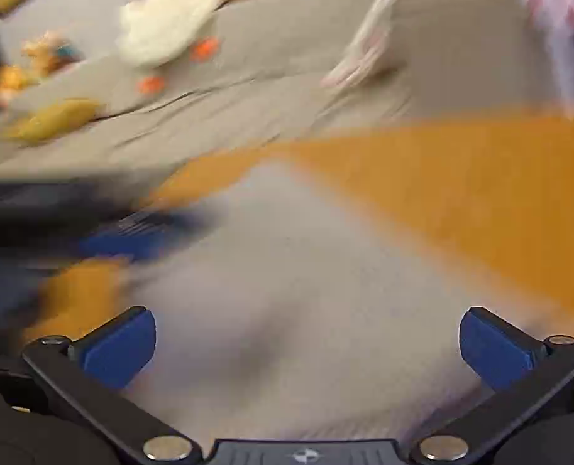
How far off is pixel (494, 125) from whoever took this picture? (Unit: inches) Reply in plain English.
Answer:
Relative to the camera, pixel (494, 125) sits at a depth of 18.4 inches.
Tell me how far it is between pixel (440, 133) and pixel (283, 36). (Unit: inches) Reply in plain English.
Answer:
The direct distance between pixel (440, 133) and pixel (283, 36) works out to 42.7 inches.
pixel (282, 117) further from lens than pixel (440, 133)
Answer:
yes
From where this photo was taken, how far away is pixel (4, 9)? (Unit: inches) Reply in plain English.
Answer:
The z-distance from the camera to pixel (4, 9) is 84.0 inches.
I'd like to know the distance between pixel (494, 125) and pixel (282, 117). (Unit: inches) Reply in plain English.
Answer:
Taking depth into account, pixel (494, 125) and pixel (282, 117) are 23.1 inches apart.
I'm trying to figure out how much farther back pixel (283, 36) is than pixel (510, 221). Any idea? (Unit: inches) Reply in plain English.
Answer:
The depth of pixel (283, 36) exceeds that of pixel (510, 221) by 43.4 inches.
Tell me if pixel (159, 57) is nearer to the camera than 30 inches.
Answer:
no
